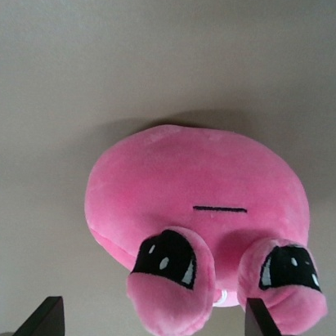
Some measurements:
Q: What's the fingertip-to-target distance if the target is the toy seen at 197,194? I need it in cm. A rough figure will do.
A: Distance is 8 centimetres.
